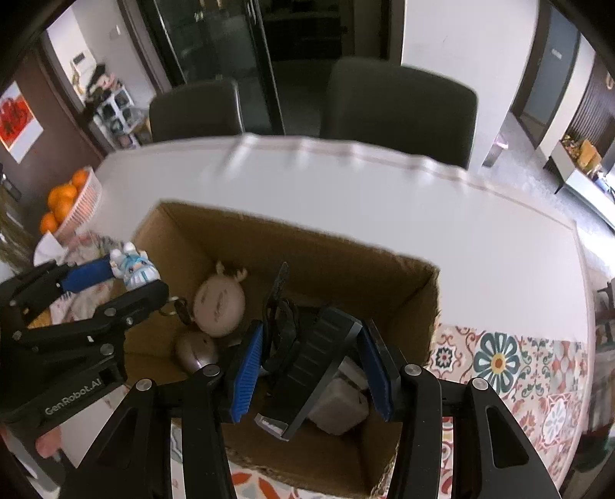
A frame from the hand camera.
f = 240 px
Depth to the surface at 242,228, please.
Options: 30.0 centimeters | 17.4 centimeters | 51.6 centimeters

17.4 centimeters

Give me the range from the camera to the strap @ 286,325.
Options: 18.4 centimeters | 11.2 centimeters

11.2 centimeters

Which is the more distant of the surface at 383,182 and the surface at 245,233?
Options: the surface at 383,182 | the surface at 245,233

the surface at 383,182

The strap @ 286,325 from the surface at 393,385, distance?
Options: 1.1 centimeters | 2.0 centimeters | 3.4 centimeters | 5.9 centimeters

5.9 centimeters

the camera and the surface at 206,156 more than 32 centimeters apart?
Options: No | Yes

Yes

